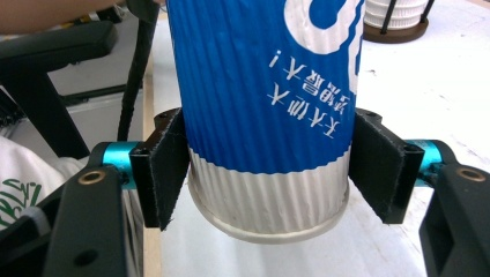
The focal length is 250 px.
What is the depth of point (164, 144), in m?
0.086
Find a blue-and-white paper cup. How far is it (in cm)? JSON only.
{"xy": [267, 52], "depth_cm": 6.5}
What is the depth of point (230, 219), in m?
0.090
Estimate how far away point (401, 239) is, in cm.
16.6
